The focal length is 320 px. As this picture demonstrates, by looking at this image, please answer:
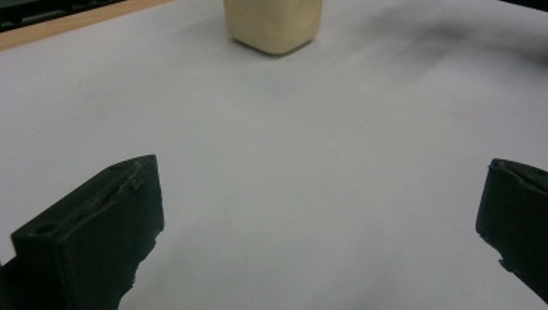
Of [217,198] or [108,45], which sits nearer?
[217,198]

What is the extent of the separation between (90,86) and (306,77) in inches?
7.50

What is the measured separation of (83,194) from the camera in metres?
0.070

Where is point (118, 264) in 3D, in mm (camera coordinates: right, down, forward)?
(-34, 24, 72)

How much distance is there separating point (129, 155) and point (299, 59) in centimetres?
18.9

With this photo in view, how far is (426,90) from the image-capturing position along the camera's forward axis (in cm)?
29.2

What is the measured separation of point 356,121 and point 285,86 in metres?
0.074

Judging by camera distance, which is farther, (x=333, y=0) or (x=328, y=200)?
(x=333, y=0)

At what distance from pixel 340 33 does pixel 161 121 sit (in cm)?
23.8

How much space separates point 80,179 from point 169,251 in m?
0.083

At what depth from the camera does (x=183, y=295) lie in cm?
15.6

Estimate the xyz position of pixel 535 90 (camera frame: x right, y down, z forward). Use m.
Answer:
(0.253, -0.062, 0.296)

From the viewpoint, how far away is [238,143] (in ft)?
0.770

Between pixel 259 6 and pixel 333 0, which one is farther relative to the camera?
pixel 333 0

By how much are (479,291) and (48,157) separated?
0.274 metres

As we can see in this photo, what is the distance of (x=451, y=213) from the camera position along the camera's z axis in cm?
19.3

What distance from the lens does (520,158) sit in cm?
22.9

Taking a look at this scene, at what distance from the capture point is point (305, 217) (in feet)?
0.622

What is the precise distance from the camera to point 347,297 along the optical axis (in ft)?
0.513

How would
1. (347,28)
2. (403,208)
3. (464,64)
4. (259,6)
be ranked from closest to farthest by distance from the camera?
(403,208)
(259,6)
(464,64)
(347,28)

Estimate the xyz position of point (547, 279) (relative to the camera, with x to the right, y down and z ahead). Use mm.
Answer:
(60, 27, 67)

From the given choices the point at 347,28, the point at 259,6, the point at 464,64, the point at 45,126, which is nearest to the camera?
the point at 45,126

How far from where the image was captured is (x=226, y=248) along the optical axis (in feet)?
0.574
